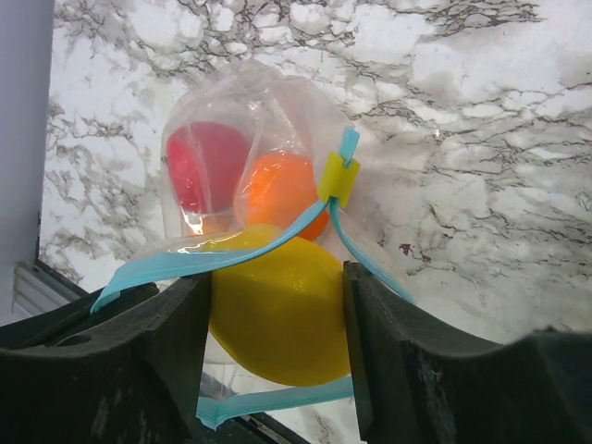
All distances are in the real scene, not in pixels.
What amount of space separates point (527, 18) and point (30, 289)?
708 millimetres

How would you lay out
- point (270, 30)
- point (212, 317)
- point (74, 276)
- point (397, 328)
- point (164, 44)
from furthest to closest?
point (74, 276) > point (164, 44) > point (270, 30) > point (212, 317) > point (397, 328)

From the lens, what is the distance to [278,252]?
0.456ft

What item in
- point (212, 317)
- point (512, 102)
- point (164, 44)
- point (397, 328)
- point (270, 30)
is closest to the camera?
point (397, 328)

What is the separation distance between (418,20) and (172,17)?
0.828ft

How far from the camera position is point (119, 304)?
158 millimetres

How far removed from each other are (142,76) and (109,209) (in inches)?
6.60

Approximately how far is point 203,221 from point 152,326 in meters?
0.207

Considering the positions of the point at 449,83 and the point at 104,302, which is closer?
the point at 104,302

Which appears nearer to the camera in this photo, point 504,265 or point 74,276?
point 504,265

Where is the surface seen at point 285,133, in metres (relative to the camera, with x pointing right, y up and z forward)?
(-0.012, 0.078, 0.310)

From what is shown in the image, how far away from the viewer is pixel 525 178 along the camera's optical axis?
23.5 cm

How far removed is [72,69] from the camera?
46.0 cm

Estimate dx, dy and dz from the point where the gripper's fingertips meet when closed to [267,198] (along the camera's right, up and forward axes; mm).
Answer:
(-16, 38, 104)

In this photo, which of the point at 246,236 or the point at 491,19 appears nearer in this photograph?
the point at 246,236

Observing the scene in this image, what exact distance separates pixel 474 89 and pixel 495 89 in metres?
0.012

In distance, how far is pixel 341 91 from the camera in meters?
0.290

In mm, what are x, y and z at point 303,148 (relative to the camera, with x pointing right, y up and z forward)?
(4, 64, 303)

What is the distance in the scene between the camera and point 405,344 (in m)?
0.069

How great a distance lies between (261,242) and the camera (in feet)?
0.465

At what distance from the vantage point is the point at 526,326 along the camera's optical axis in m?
0.243

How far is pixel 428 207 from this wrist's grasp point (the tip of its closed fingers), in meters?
0.159

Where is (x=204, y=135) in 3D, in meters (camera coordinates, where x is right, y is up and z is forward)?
(-0.073, 0.069, 0.280)

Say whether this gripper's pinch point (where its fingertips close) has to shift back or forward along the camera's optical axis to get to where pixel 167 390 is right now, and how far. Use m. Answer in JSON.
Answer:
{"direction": "back", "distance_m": 0.061}

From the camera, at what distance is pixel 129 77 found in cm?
40.9

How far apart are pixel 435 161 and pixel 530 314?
12.3 centimetres

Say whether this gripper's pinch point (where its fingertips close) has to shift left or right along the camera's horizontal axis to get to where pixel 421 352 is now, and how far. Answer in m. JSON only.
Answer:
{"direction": "right", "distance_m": 0.026}
